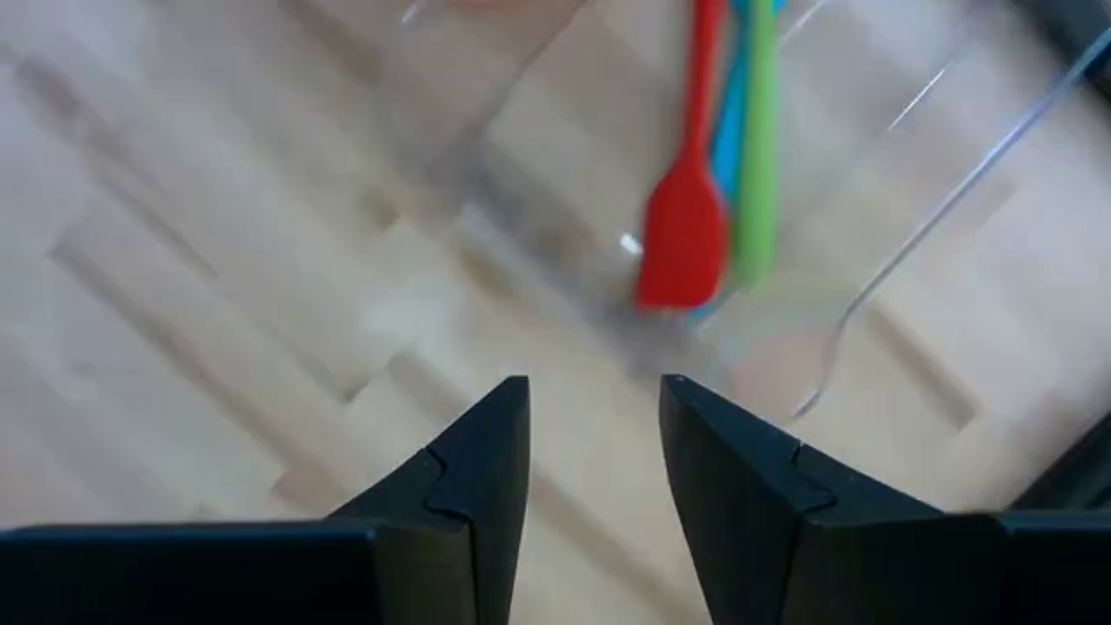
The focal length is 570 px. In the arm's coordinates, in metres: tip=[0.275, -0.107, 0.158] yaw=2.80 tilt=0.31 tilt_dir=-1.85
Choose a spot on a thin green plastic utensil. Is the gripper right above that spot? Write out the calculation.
Thin green plastic utensil: pixel (750, 158)
Spot straight below the gripper: (581, 333)
Error right in the picture ≈ 0.077 m
Error up in the picture ≈ 0.082 m
Picture right, in the arm's axes = (cos(yaw), sin(yaw)) = (cos(2.80), sin(2.80)) = (-0.942, 0.335)
Picture up, in the arm's axes = (-sin(yaw), cos(yaw)) = (-0.335, -0.942)
Move = error right × picture right + error up × picture up = 0.077 × (-0.942, 0.335) + 0.082 × (-0.335, -0.942) = (-0.100, -0.051) m
Goal = tip + move = (0.275, -0.107) + (-0.100, -0.051) = (0.175, -0.158) m
Distance to move = √((-0.100)² + (-0.051)²) = 0.112 m
Lined up (within 0.02 m)? 0.112 ≥ 0.02, so no
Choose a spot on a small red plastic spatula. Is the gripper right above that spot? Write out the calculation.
Small red plastic spatula: pixel (686, 209)
Spot straight below the gripper: (581, 333)
Error right in the picture ≈ 0.048 m
Error up in the picture ≈ 0.059 m
Picture right, in the arm's axes = (cos(yaw), sin(yaw)) = (cos(2.80), sin(2.80)) = (-0.942, 0.335)
Picture up, in the arm's axes = (-sin(yaw), cos(yaw)) = (-0.335, -0.942)
Move = error right × picture right + error up × picture up = 0.048 × (-0.942, 0.335) + 0.059 × (-0.335, -0.942) = (-0.065, -0.039) m
Goal = tip + move = (0.275, -0.107) + (-0.065, -0.039) = (0.210, -0.146) m
Distance to move = √((-0.065)² + (-0.039)²) = 0.076 m
Lined up (within 0.02 m)? 0.076 ≥ 0.02, so no
